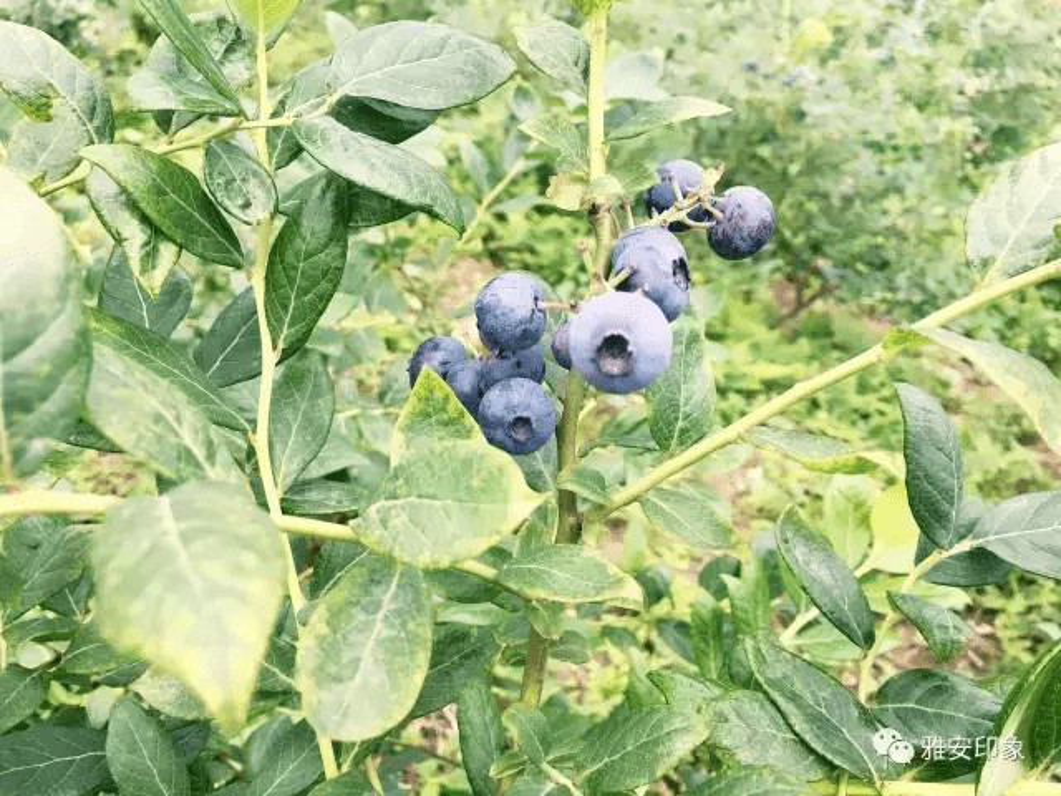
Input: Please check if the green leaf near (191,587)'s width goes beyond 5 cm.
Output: no
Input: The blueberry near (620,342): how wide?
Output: 1.6 cm
